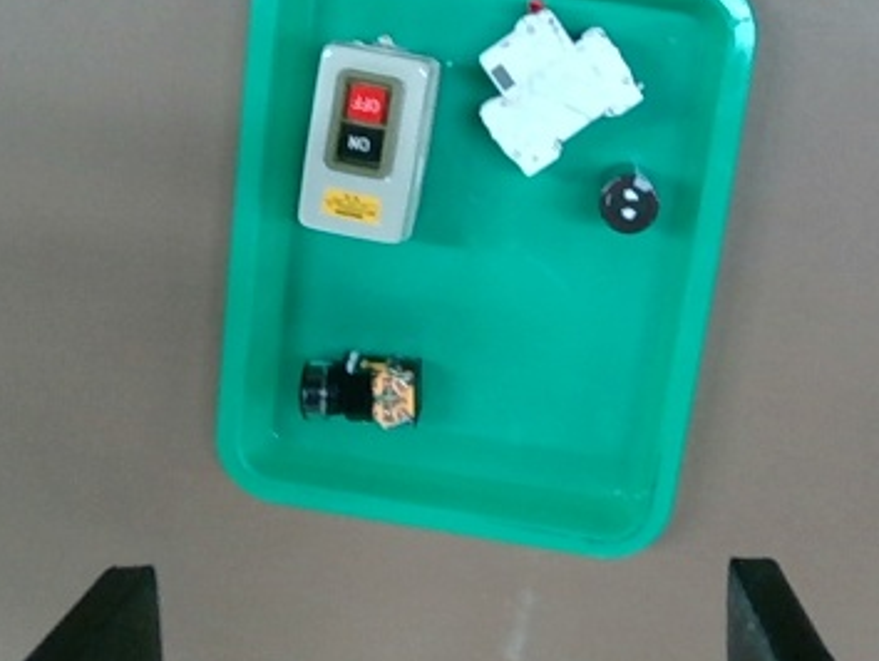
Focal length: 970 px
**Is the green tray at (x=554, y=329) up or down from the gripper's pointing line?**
down

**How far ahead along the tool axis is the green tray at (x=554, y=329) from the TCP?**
38.9cm

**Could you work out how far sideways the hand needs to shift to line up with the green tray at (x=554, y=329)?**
right by 3.6cm

